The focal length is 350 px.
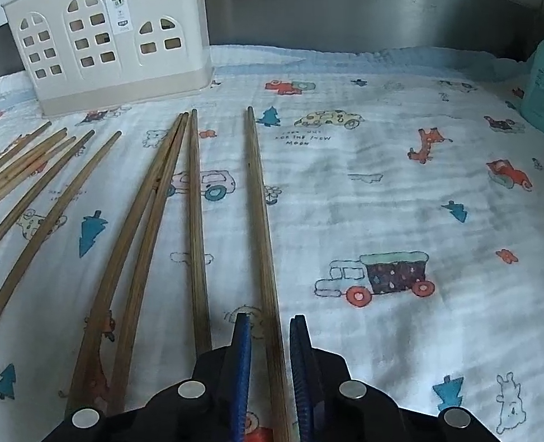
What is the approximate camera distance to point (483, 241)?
16.5 cm

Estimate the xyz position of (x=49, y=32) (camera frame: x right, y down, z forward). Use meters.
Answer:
(-0.203, -0.177, 0.233)

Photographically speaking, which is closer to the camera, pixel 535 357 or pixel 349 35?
pixel 535 357

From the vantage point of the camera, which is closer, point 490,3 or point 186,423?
point 186,423

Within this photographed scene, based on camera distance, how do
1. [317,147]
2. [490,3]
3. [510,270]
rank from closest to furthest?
1. [510,270]
2. [317,147]
3. [490,3]

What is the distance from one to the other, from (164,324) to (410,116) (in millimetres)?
239

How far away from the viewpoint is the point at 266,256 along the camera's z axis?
16.3cm

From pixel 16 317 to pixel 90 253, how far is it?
5.6cm

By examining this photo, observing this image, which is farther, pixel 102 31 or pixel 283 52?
pixel 283 52

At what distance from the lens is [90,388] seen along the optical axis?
0.387ft

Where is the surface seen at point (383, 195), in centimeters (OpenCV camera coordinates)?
(6.5, -1.5, 19.3)

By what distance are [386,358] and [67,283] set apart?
6.17 inches

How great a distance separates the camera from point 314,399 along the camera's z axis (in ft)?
0.226

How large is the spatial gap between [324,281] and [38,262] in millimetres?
157

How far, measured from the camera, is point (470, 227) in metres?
0.173

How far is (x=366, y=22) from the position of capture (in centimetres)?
35.4

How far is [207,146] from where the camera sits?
9.23 inches

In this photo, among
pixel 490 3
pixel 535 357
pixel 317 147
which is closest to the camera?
pixel 535 357

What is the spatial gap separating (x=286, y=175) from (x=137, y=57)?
184 millimetres

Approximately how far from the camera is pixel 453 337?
0.419 feet

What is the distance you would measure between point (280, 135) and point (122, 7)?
0.177 meters

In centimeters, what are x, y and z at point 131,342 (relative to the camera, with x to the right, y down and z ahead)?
(-6.1, 5.2, 13.3)

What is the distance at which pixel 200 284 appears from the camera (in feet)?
0.497
